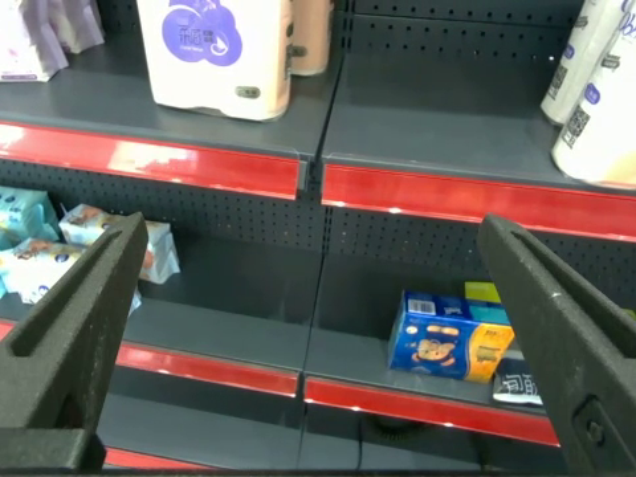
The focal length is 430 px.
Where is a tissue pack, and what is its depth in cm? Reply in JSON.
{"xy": [452, 331], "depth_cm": 61.1}
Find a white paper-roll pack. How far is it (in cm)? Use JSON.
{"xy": [632, 141], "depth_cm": 35.6}
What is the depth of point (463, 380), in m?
0.669
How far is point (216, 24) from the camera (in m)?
0.405
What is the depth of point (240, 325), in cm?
72.9
